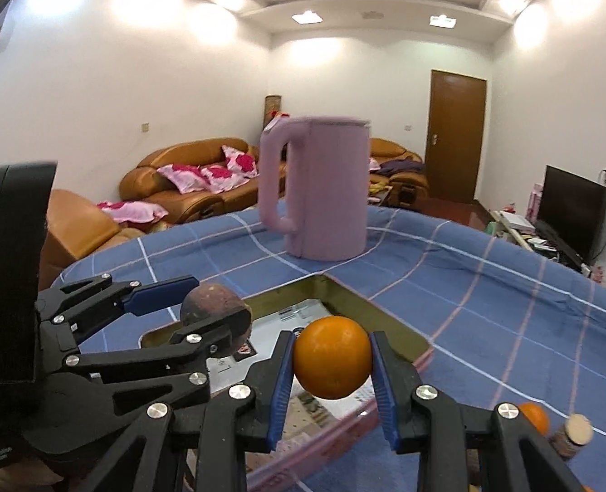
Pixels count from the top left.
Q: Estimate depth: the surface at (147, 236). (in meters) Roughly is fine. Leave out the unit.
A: 0.4
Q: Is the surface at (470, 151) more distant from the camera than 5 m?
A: nope
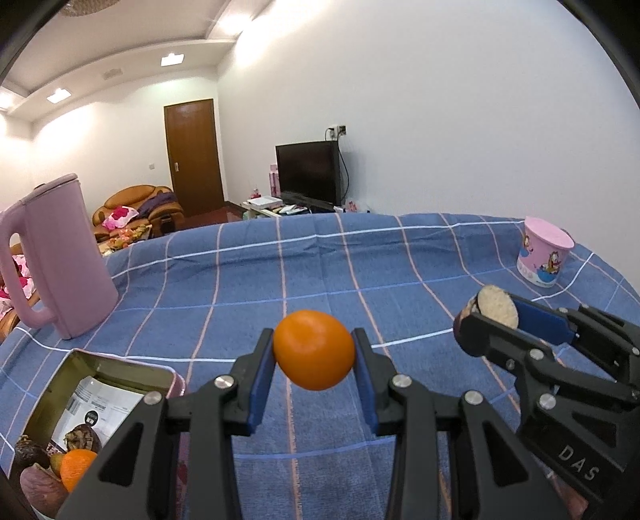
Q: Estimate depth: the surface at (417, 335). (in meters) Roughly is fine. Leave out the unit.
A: 0.2
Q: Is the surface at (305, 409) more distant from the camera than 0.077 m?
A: yep
